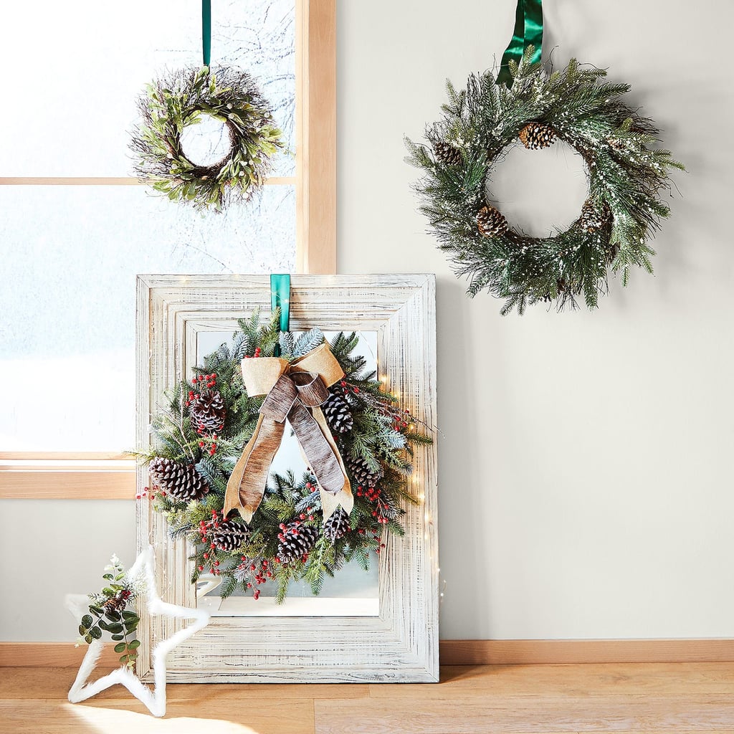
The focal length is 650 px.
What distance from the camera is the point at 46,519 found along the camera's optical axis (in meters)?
1.60

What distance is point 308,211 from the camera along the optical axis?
157 centimetres

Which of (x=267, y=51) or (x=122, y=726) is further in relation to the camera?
(x=267, y=51)

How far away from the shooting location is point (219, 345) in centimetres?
154

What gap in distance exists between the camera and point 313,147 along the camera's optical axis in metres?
1.56

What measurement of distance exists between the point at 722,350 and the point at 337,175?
3.46 ft

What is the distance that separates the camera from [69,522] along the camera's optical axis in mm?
1595

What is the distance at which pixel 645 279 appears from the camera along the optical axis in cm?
160

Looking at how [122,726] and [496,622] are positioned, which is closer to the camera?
[122,726]

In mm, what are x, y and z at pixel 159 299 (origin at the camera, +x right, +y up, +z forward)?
(-494, 161, 1538)

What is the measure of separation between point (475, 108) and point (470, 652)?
131 centimetres

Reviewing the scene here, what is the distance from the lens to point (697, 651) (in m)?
1.63

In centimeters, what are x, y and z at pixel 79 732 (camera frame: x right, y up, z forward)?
(-58, -74, 131)

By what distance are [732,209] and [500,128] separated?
64 centimetres

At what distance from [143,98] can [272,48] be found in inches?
14.4

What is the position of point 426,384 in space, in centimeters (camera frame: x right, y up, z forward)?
(14, -4, 154)

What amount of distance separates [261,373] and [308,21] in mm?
872

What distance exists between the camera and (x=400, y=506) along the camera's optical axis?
153 centimetres

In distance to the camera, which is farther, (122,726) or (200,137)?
(200,137)

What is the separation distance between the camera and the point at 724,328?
162 centimetres

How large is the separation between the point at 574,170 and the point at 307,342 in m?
0.78
